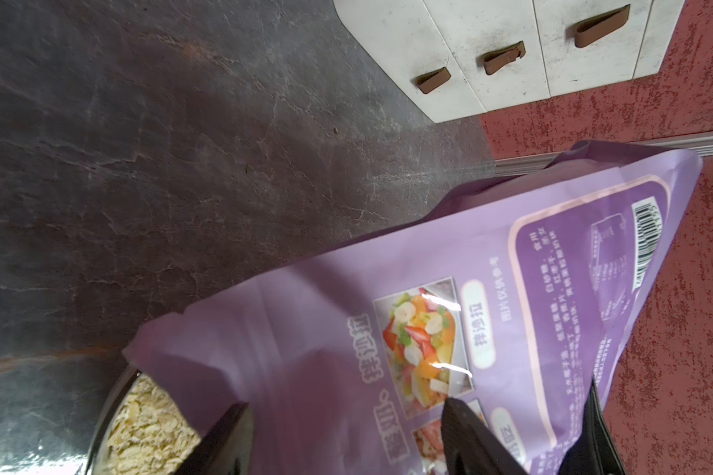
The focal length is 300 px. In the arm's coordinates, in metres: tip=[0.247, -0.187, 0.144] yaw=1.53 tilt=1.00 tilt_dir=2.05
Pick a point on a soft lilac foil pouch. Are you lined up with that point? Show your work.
Soft lilac foil pouch: pixel (483, 304)
Going straight down, the gripper lands at: (163, 333)
Gap right in the picture ≈ 0.061 m
Gap up in the picture ≈ 0.026 m
Picture right, in the arm's axes = (cos(yaw), sin(yaw)) = (cos(1.53), sin(1.53)) = (0.041, 0.999)
Picture up, in the arm's axes = (-sin(yaw), cos(yaw)) = (-0.999, 0.041)
Move = gap right × picture right + gap up × picture up = 0.061 × (0.041, 0.999) + 0.026 × (-0.999, 0.041) = (-0.023, 0.062) m
Goal = tip + move = (0.247, -0.187) + (-0.023, 0.062) = (0.224, -0.125) m
Distance to move = √((-0.023)² + 0.062²) = 0.066 m
Lined up (within 0.02 m)? 0.066 ≥ 0.02, so no
